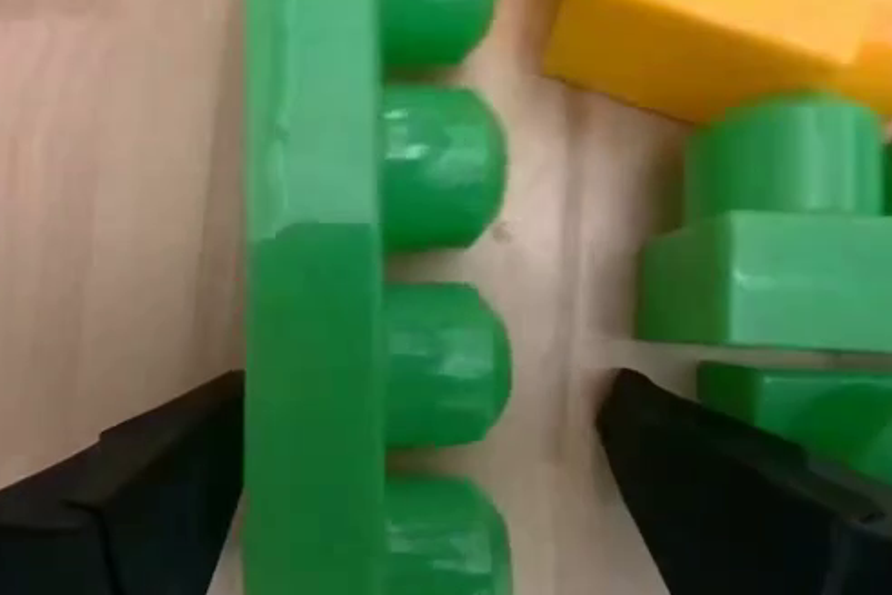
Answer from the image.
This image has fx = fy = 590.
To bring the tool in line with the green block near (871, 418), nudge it right.
